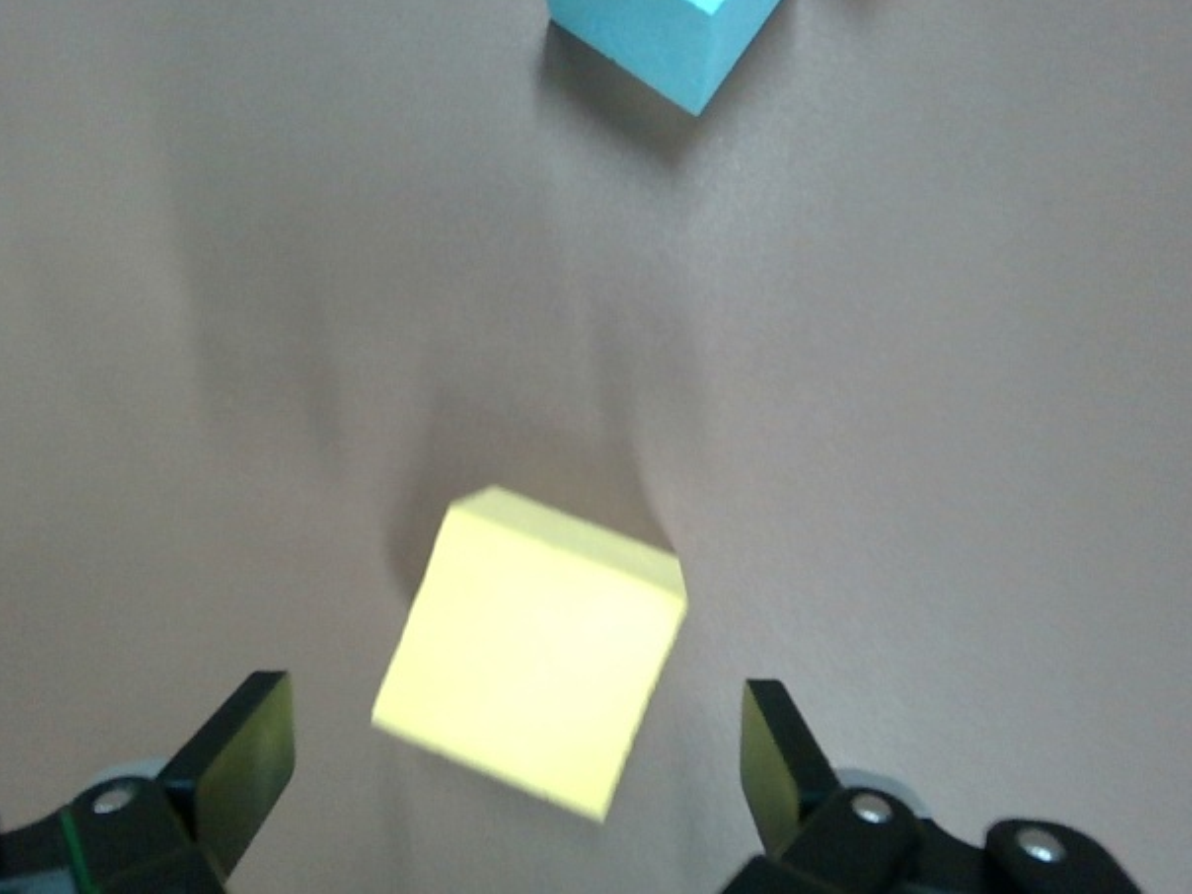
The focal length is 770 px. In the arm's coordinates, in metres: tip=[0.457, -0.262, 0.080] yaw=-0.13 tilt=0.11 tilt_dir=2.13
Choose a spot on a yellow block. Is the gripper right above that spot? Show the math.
Yellow block: at (545, 618)
Where the gripper would land: (534, 675)
Gap right in the picture: about 0.003 m
Gap up in the picture: about 0.015 m
Picture right, in the arm's axes = (cos(yaw), sin(yaw)) = (cos(-0.13), sin(-0.13)) = (0.992, -0.130)
Picture up, in the arm's axes = (-sin(yaw), cos(yaw)) = (0.130, 0.992)
Move = gap right * picture right + gap up * picture up = 0.003 * (0.992, -0.130) + 0.015 * (0.130, 0.992) = (0.005, 0.014) m
Goal = tip + move = (0.457, -0.262) + (0.005, 0.014) = (0.462, -0.248) m
Distance to move = sqrt(0.005^2 + 0.014^2) = 0.015 m
Lined up (within 0.02 m)? 0.015 < 0.02, so yes
